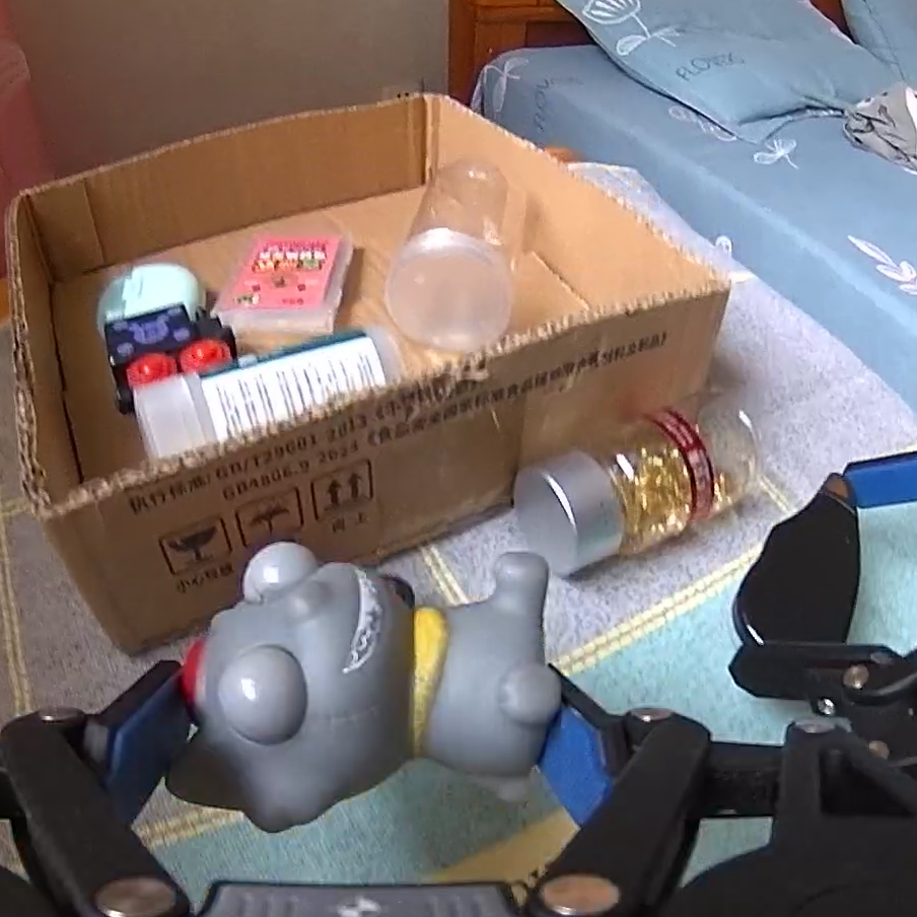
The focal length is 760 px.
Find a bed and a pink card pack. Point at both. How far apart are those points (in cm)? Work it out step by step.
Bed: at (771, 151), depth: about 81.3 cm
Pink card pack: at (286, 277), depth: about 34.8 cm
Offset in the image plane: about 67.7 cm
Depth offset = 81.3 - 34.8 = 46.5 cm
Distance = sqrt(offset in the image plane^2 + depth offset^2) = sqrt(67.7^2 + 46.5^2) = 82.1 cm
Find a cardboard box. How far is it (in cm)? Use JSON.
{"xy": [265, 515], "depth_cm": 22.8}
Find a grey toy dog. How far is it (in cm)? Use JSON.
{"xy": [366, 679], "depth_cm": 12.0}
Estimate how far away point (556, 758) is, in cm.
11.9
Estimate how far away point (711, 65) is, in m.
0.89
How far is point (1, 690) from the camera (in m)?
0.24
